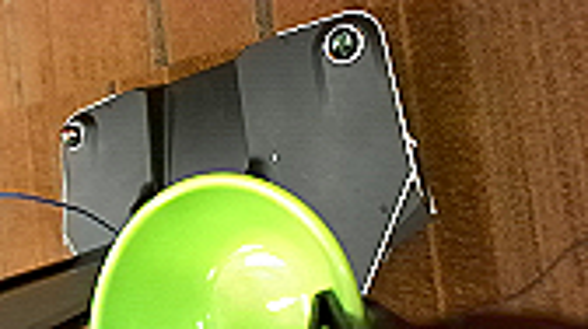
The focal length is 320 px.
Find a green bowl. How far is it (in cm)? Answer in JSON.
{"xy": [229, 264], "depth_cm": 17.3}
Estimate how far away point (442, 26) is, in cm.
64.7
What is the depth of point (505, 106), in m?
0.616
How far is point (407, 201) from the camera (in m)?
0.390
